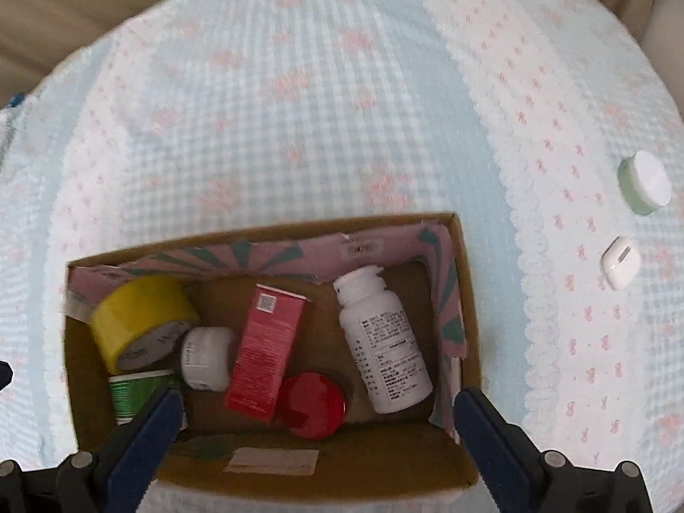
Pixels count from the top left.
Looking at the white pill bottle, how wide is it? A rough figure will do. 5 cm.
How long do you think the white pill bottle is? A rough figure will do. 10 cm.
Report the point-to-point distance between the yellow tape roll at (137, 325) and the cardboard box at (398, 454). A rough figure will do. 21 cm.
